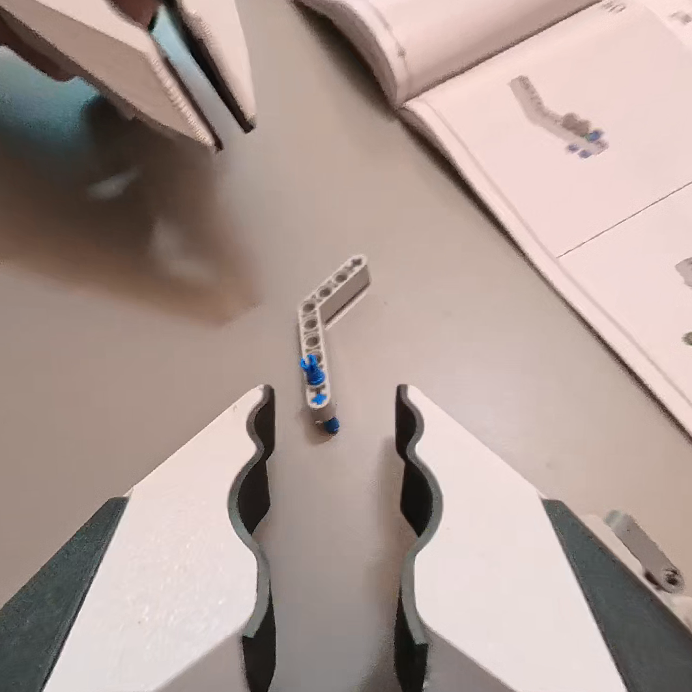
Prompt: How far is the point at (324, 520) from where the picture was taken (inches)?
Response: The camera is 6.1 in from the point at (324, 520).

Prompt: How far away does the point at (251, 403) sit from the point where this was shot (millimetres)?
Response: Looks like 120 mm.

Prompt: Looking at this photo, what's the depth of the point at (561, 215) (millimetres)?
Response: It's 205 mm away.

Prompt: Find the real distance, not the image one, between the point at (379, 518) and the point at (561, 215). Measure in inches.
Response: The distance is about 5.1 in.

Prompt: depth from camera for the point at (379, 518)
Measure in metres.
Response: Its depth is about 0.155 m.

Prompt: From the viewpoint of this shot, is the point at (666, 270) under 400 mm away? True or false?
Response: True.

